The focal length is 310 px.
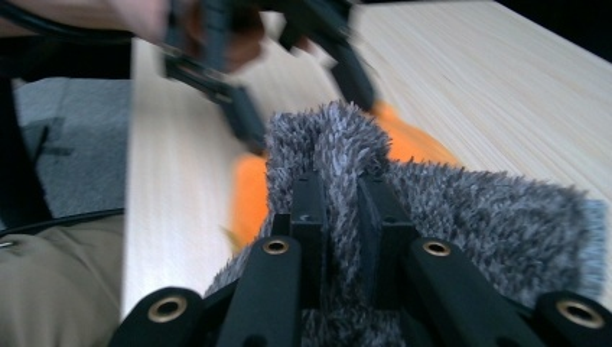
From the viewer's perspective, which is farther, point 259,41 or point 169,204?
point 169,204

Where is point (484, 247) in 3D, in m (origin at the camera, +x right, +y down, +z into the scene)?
(0.049, 0.020, 0.086)

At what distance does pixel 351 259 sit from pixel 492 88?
1.214ft

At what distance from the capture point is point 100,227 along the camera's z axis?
0.322 meters

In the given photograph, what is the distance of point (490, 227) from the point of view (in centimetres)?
8.8

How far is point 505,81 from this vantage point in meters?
0.379

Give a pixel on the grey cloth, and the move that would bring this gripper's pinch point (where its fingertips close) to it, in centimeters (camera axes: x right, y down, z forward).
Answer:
[462, 217], offset (3.6, 0.6, -2.2)

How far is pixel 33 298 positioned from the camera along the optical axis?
0.246m

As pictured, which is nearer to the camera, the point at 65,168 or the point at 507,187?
the point at 507,187

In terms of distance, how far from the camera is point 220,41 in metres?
0.148

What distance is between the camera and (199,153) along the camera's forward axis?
26.2 cm

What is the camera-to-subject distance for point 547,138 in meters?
0.308

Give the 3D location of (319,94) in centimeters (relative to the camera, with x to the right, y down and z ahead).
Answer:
(1.5, -8.3, 33.1)

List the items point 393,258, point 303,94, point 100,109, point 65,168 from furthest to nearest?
1. point 100,109
2. point 65,168
3. point 303,94
4. point 393,258

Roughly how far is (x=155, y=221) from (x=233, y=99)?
12.0 centimetres

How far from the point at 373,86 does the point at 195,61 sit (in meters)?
0.092

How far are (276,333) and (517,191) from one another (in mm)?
83

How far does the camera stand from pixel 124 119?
127.8 centimetres
